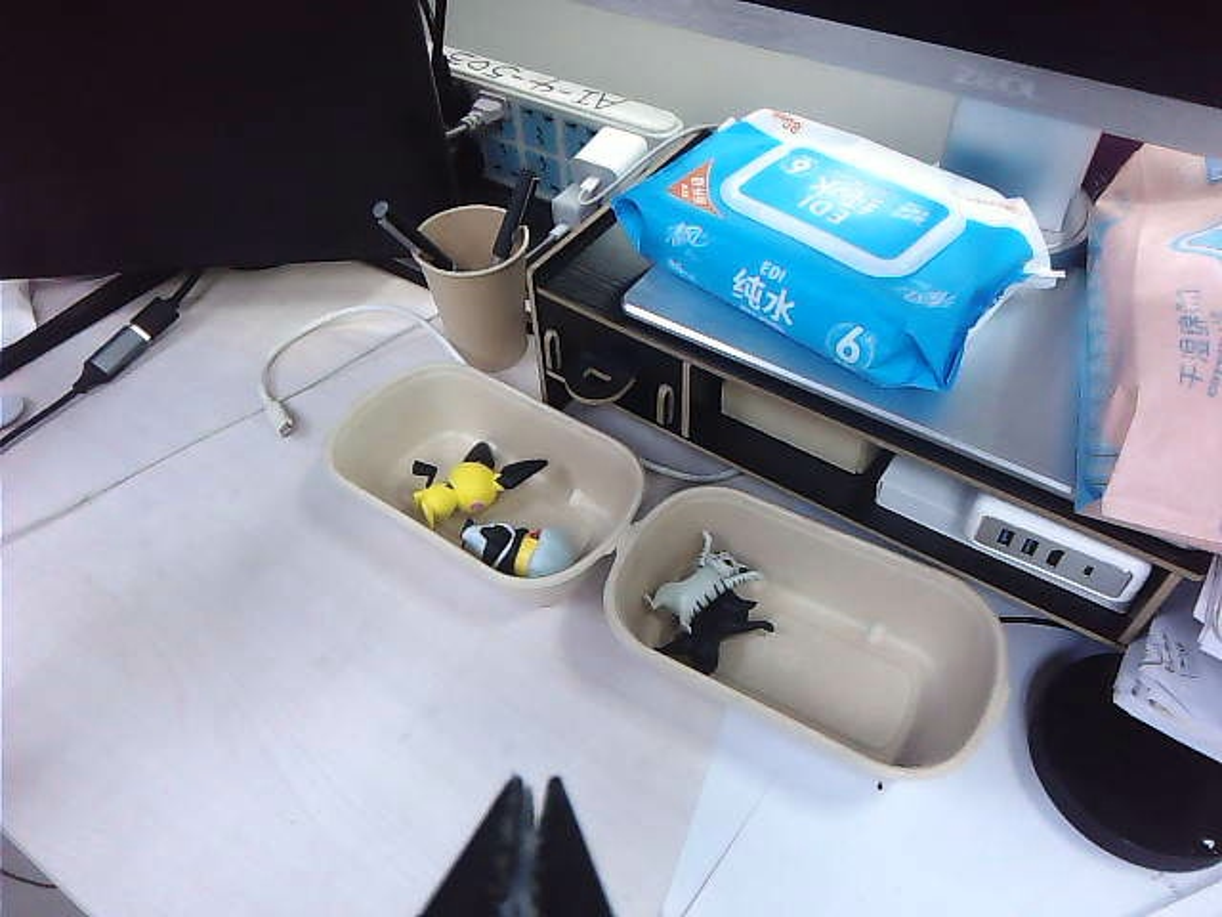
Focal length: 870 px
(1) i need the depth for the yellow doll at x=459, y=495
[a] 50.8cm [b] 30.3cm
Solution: a
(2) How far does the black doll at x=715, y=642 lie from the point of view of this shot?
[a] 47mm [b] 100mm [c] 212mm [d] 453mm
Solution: d
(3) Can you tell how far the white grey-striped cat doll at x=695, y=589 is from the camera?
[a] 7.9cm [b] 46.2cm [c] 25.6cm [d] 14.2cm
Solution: b
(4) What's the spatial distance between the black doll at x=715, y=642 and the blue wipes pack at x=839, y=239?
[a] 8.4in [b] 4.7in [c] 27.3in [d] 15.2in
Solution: a
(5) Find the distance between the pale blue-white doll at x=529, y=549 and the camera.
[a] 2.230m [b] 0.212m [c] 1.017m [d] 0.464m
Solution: d
